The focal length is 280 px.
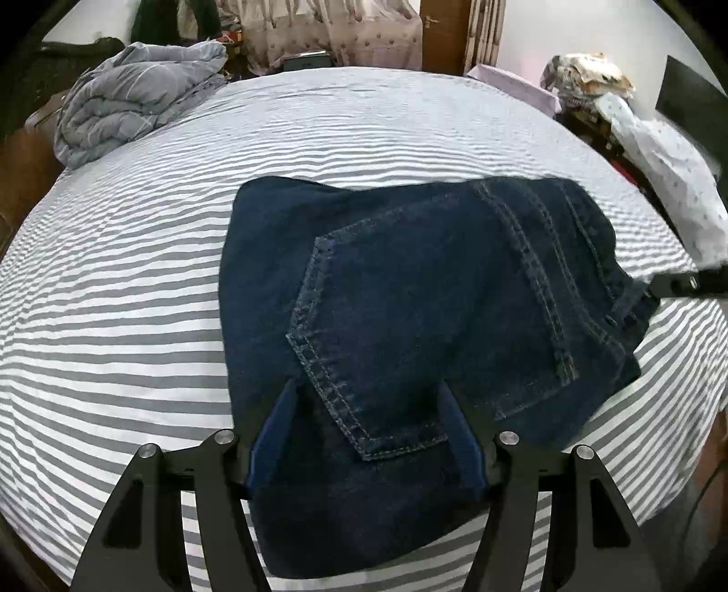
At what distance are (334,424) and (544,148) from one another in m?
0.64

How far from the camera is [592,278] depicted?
150 mm

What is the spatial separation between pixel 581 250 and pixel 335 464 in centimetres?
20.7

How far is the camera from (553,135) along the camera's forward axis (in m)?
0.53

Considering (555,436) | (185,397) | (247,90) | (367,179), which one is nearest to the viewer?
(555,436)

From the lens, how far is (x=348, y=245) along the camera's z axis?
15.9cm

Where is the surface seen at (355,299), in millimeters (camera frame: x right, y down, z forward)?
(-4, -4, 142)

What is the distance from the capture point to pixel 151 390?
0.15 metres

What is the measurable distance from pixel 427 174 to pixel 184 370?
1.036ft

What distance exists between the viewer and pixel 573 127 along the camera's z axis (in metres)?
1.23

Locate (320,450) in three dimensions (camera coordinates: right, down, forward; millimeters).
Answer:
(-19, 62, 109)

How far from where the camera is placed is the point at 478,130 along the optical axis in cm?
42.5

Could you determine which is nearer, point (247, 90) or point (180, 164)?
point (180, 164)

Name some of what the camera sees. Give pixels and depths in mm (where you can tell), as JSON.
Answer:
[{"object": "stitched back pocket", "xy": [377, 345], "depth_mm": 130}, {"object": "rumpled grey quilted blanket", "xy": [132, 98]}, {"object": "bed", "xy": [136, 237], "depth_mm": 233}]

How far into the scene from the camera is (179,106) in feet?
1.80

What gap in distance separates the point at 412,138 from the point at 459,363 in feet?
1.22

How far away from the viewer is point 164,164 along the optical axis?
33.6cm

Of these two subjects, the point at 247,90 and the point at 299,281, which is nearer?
the point at 299,281
